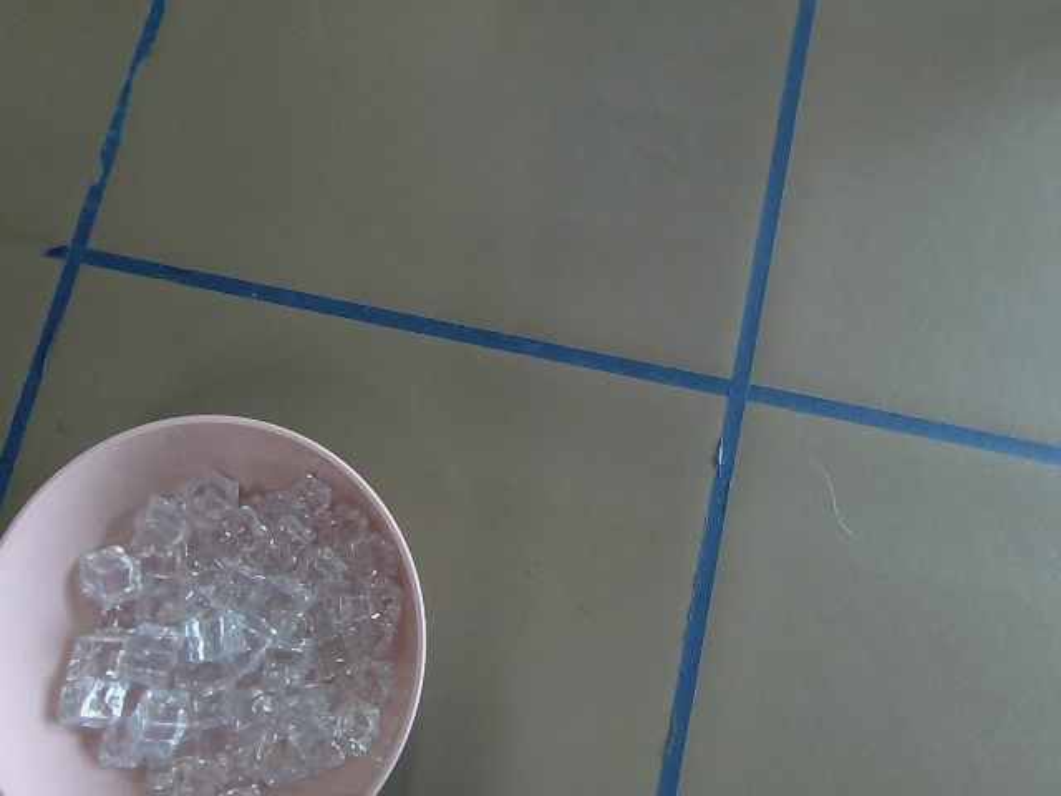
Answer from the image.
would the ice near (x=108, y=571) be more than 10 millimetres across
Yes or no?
yes
